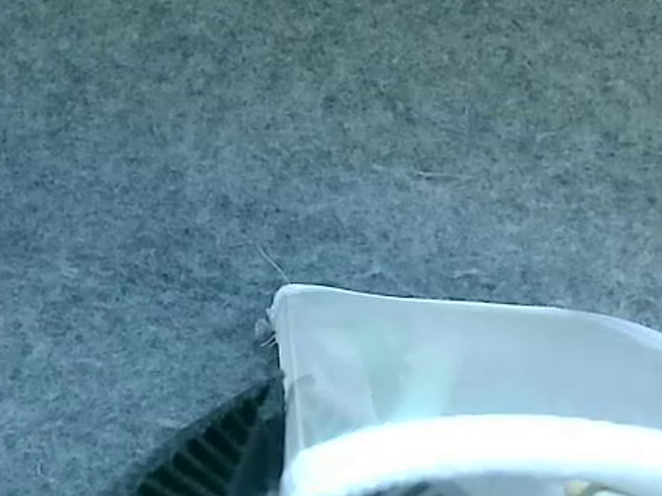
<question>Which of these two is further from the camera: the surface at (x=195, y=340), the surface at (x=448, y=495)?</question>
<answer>the surface at (x=195, y=340)</answer>
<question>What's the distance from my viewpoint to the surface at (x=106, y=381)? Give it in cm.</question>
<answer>22.8 centimetres</answer>
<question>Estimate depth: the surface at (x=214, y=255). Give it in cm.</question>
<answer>23.5 centimetres</answer>
